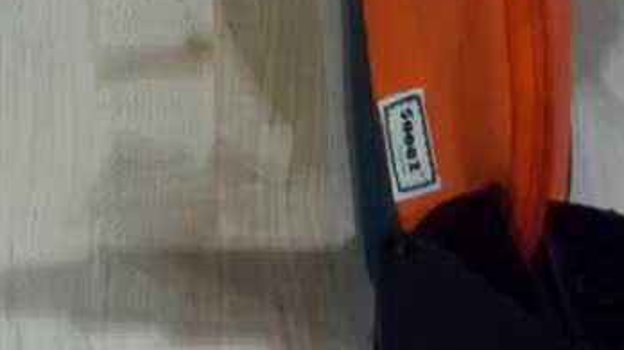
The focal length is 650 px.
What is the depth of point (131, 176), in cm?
25.5
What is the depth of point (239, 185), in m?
0.261
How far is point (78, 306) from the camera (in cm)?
24.1
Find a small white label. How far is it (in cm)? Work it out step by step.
Location: (415, 176)
Endpoints: (398, 94), (418, 195)
Size in the image = √((418 − 398)² + (195 − 94)²) = 103 px
Real size ≈ 3.5 cm
Distance = focal length × real size / size in the image = 650 × 3.5 / 103 = 22.1 cm
